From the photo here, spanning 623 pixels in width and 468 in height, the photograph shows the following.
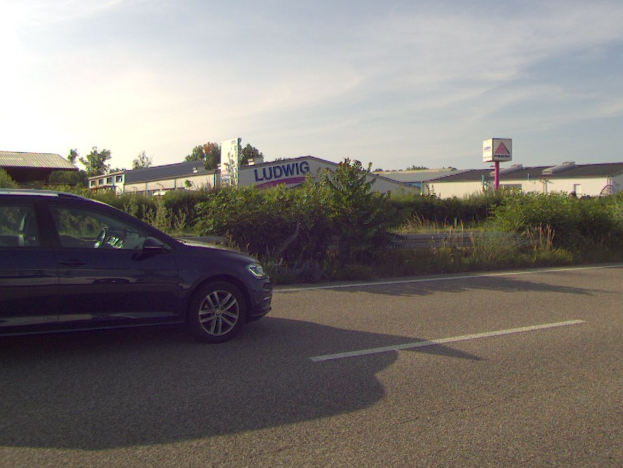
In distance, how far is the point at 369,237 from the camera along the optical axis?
1173cm

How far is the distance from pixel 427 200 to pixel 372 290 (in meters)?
34.3

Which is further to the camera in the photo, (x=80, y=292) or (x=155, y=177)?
(x=155, y=177)

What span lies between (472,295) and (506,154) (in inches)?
2060

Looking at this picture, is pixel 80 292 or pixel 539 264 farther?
pixel 539 264

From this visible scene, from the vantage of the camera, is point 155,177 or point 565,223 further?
point 155,177

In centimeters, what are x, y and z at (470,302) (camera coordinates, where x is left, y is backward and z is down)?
(-219, -832, 90)

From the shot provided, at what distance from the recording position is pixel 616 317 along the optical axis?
7518mm

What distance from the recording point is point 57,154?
6444 centimetres

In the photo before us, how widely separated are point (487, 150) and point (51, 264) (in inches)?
2235

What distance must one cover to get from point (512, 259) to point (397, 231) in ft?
10.5

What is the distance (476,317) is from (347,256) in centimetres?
453

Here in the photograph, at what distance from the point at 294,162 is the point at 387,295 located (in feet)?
171

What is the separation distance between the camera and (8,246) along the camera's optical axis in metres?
5.15

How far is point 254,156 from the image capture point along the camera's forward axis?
65.0 m

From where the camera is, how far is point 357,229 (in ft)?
38.5

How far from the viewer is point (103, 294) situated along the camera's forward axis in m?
5.48

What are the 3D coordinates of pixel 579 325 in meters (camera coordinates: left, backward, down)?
(-3.08, -6.98, 1.00)

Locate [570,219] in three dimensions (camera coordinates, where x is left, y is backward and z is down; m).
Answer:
(-6.52, -15.13, -0.35)

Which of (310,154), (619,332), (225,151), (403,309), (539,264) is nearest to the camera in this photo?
(619,332)

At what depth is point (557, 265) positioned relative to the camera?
12903 millimetres

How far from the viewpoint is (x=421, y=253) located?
483 inches

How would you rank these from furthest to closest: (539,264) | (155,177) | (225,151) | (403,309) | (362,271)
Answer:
(155,177) > (225,151) > (539,264) > (362,271) > (403,309)
